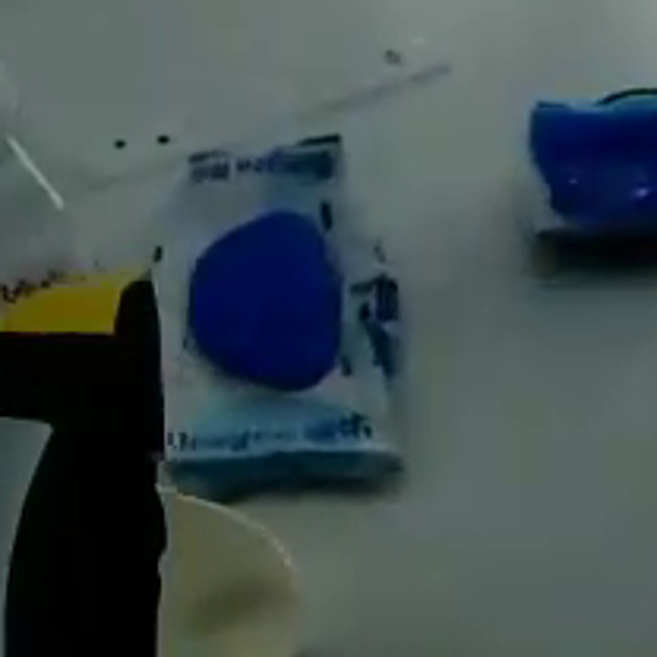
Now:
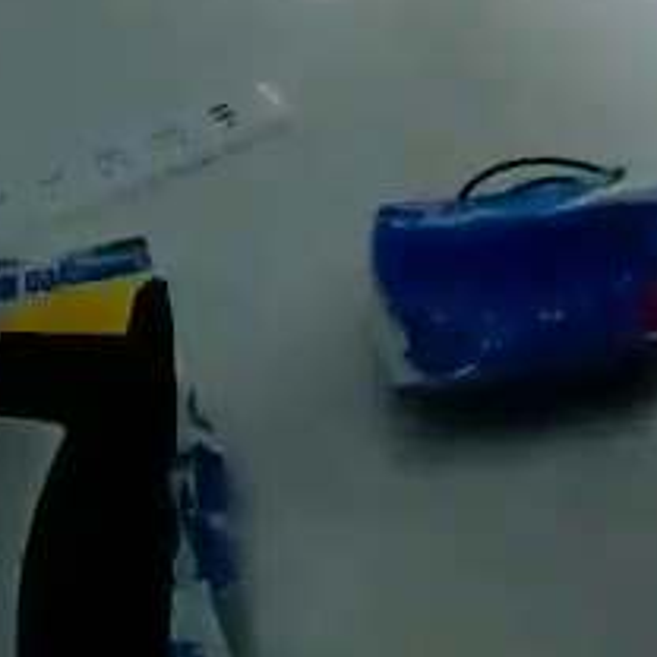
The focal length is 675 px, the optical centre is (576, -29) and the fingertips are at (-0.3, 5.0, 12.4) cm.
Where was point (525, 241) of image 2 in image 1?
[641, 130]
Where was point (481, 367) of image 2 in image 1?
[604, 220]
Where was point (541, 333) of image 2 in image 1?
[648, 197]
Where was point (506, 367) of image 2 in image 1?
[621, 222]
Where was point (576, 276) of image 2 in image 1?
out of view
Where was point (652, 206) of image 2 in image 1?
out of view
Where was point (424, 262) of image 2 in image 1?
[567, 140]
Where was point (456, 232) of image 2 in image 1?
[593, 117]
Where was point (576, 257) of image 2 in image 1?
out of view
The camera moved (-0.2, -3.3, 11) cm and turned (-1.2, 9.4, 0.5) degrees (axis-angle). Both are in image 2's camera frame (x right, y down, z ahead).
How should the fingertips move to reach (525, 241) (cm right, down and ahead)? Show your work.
In image 1: (641, 130)
Lens distortion: too large to triangulate
Depth by eye ~ 26.7 cm
Right of the camera ~ -2.1 cm
Down from the camera ~ 11.3 cm
From the fingertips = (right, down, depth) - fingertips = (-2.1, 11.3, 26.7) - (-0.3, 5.0, 12.4) = (-1.8, 6.3, 14.3) cm
Is that point where the fingertips would close? no
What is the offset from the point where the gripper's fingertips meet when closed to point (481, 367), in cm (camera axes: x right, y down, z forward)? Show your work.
In image 1: (604, 220)
Lens distortion: too large to triangulate
Depth by eye ~ 23.7 cm
Right of the camera ~ -3.8 cm
Down from the camera ~ 16.0 cm
From the fingertips = (right, down, depth) - fingertips = (-3.8, 16.0, 23.7) - (-0.3, 5.0, 12.4) = (-3.5, 11.0, 11.3) cm
Is that point where the fingertips would close? no
